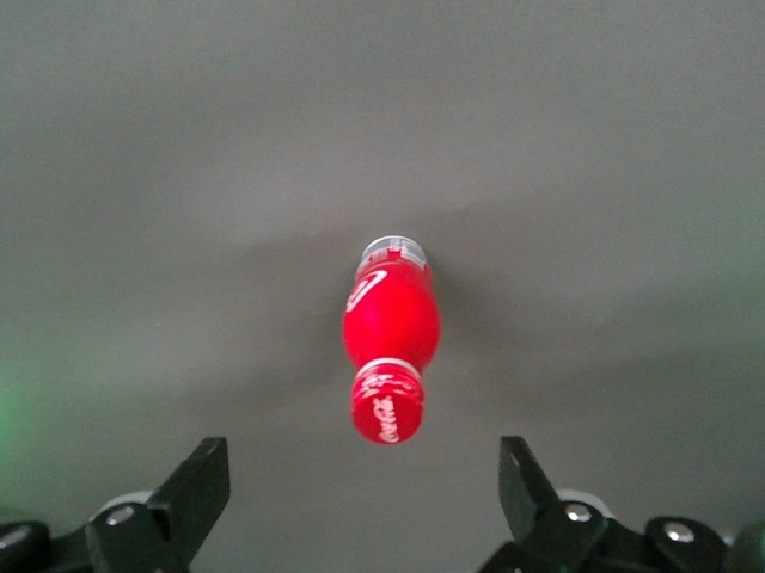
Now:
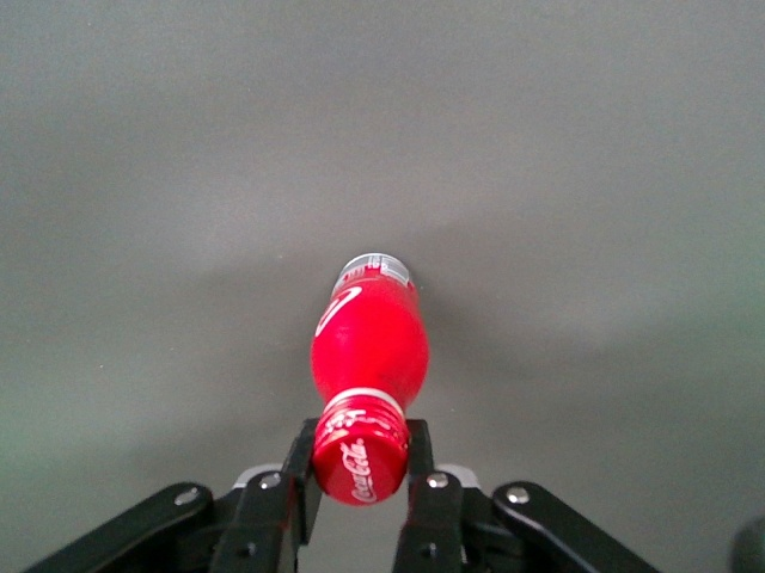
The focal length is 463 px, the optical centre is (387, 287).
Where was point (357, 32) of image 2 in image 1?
[386, 25]
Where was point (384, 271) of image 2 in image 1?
[404, 255]
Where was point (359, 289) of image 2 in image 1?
[383, 272]
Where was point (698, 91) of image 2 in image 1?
[713, 82]
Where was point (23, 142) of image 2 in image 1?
[88, 127]
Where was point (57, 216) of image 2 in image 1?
[118, 193]
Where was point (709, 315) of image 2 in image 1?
[707, 295]
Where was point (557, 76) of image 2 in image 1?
[575, 68]
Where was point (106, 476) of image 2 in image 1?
[164, 416]
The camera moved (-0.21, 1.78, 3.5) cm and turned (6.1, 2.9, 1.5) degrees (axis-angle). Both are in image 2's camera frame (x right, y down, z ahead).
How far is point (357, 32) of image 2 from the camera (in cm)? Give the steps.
Match in image 1: (386, 25)
Lens distortion: small
With the camera's turn undone = (386, 25) rotated by (-6.1, -2.9, -1.5) degrees = (357, 87)
Parallax in y = 87 - 32 = 55 px
Pixels from centre = 87 - 287 = -200 px
Depth = (focal length * move down - pixels from centre * move ahead) / parallax = (463 * 1.78 - (-200) * 3.5) / 55 = (824.14 - (-700)) / 55 = 1524.14 / 55 = 27.7 cm
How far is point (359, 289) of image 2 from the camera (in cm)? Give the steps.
Match in image 1: (383, 272)
Lens distortion: small
With the camera's turn undone = (383, 272) rotated by (-6.1, -2.9, -1.5) degrees = (360, 322)
Parallax in y = 322 - 289 = 33 px
Pixels from centre = 322 - 287 = 35 px
Depth = (focal length * move down - pixels from centre * move ahead) / parallax = (463 * 1.78 - 35 * 3.5) / 33 = (824.14 - 122.5) / 33 = 701.64 / 33 = 21.3 cm
